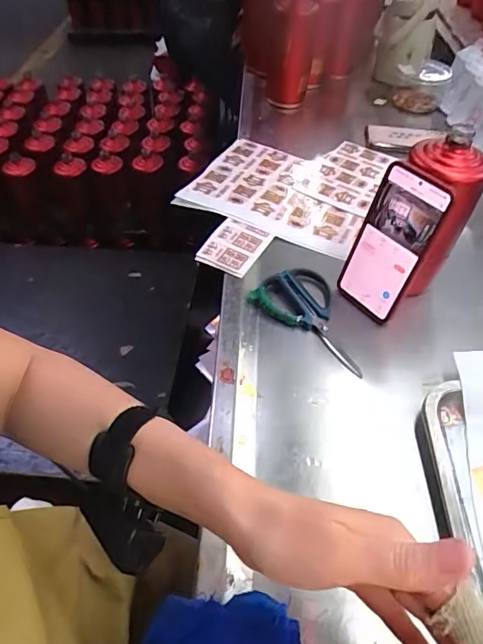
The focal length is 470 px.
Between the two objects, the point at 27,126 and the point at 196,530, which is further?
the point at 27,126

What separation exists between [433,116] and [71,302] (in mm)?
896

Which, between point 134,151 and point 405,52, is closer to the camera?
point 405,52

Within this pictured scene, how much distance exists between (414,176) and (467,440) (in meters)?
0.264

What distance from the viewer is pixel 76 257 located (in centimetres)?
121.5

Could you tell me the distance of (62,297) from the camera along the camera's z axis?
114.2cm

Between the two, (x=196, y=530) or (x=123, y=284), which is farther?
(x=123, y=284)

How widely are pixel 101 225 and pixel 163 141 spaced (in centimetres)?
27.7

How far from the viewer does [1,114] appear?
4.438 ft

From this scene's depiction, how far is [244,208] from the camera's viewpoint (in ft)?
2.237

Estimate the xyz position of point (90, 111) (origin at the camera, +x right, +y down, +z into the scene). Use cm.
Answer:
(-42.9, -60.0, 134.0)

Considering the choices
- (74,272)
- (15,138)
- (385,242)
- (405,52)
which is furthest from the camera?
(15,138)

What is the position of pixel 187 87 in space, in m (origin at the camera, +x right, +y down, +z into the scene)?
(-0.169, -0.729, 1.464)

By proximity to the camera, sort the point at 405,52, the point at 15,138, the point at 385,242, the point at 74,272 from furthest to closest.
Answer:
the point at 15,138
the point at 74,272
the point at 405,52
the point at 385,242

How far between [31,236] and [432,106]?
104.4 centimetres

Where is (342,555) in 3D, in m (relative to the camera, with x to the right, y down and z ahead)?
(0.049, 0.112, 0.227)

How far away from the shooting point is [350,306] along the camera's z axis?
57.6 cm

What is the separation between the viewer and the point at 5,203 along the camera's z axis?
1262 mm

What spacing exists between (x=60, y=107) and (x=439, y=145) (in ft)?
4.061

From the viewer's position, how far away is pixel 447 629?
23.3 cm

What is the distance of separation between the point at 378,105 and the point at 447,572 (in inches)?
38.59

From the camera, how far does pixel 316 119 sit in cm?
94.2

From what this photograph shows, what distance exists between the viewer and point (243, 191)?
28.12 inches
